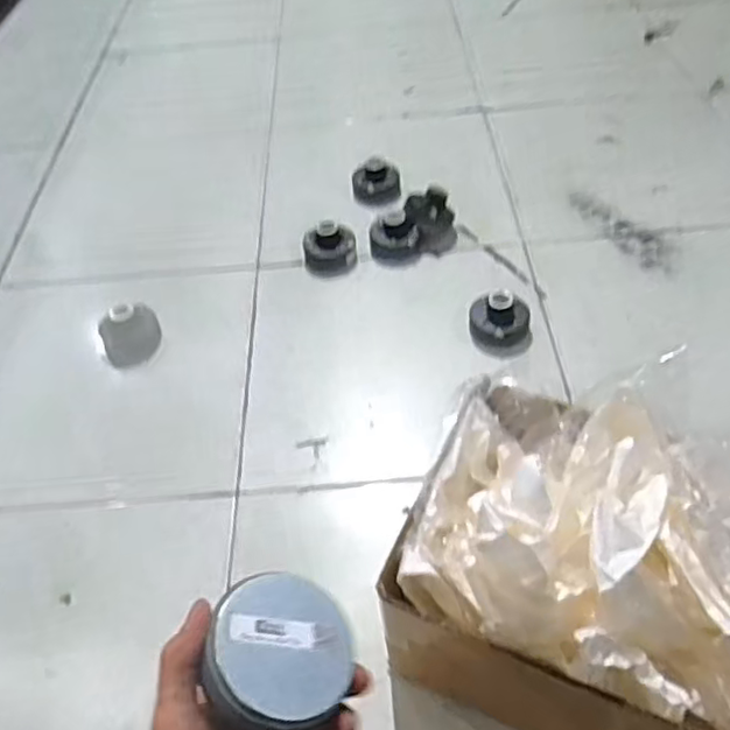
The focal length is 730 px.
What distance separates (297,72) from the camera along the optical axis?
4.688ft

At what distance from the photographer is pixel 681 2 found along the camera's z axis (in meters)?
1.491

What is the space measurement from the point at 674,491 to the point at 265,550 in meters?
0.420

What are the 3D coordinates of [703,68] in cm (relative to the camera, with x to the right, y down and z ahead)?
(60.4, -52.9, 130.4)

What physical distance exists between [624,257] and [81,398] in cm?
76.0

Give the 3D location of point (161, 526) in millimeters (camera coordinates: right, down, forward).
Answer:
(-224, 178, 804)

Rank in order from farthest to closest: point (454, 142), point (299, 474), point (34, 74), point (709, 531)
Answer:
1. point (34, 74)
2. point (454, 142)
3. point (299, 474)
4. point (709, 531)

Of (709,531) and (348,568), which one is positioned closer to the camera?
(709,531)

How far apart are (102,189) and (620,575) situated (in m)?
1.068

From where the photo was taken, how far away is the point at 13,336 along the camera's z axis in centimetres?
101.3

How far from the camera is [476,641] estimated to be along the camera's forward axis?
536 millimetres

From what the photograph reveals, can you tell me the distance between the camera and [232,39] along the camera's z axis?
5.121 feet

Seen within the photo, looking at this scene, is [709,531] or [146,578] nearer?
[709,531]

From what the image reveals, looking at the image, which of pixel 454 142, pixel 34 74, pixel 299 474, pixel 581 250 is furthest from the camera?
pixel 34 74

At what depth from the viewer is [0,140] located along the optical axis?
4.390ft

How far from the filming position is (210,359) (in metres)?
0.963

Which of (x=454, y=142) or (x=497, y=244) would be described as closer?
(x=497, y=244)

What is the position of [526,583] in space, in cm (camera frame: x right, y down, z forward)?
(11.1, 15.1, 50.4)

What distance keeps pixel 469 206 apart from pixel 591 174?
0.210 metres

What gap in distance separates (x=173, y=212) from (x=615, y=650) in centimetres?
95.8

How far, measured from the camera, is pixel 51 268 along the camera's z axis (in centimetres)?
111.2

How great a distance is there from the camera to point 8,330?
3.343ft

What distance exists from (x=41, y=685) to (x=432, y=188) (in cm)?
78.3
